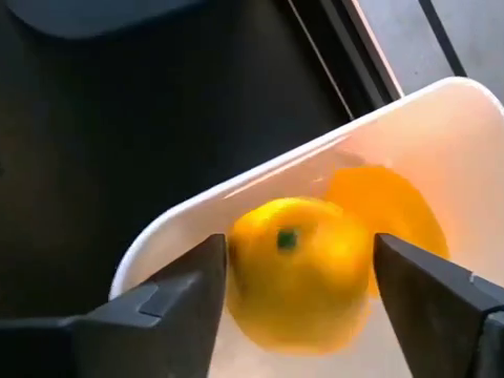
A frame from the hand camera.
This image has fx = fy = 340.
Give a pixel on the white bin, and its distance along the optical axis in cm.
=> (x=478, y=116), 12.2 cm
